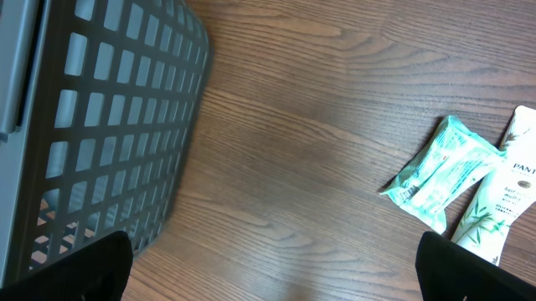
lens-to-green packet @ column 458, row 157 distance (metres): 0.305
the grey plastic lattice basket @ column 94, row 146 forward distance from tips along the tool axis (metres): 0.122
required lateral move for the grey plastic lattice basket @ column 94, row 146: left
sideways move to the green packet @ column 458, row 157 (metres; use signs: + is right): 0.215
the tube @ column 505, row 196 left-right offset from the gripper axis (metres; positive means right): 0.255
fingers to the tube @ column 505, row 196 forward along the gripper's axis (metres): 0.169
